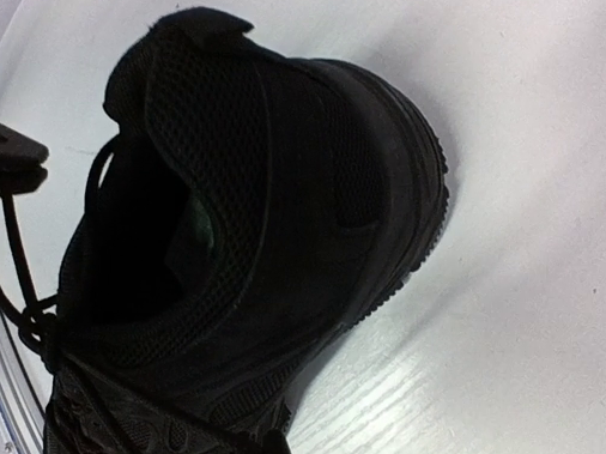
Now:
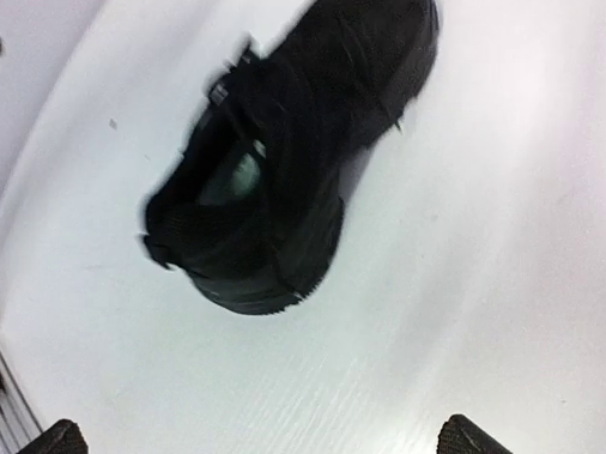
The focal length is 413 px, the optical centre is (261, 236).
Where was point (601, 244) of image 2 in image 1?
out of view
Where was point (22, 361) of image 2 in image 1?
out of view
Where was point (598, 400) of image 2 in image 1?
out of view
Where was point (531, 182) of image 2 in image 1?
out of view
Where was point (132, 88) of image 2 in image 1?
out of view
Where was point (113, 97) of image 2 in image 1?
out of view
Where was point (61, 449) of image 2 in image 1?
on the gripper
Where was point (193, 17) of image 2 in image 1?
out of view
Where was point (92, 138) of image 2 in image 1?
out of view
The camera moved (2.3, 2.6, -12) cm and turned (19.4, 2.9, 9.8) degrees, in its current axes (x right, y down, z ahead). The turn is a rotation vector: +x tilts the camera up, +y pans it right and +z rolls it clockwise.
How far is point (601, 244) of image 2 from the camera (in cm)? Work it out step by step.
Same point in image 1: out of view, so can't triangulate
Estimated depth ≈ 17.9 cm
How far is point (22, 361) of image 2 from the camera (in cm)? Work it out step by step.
Same point in image 1: out of view, so can't triangulate
Estimated depth ≈ 44.9 cm
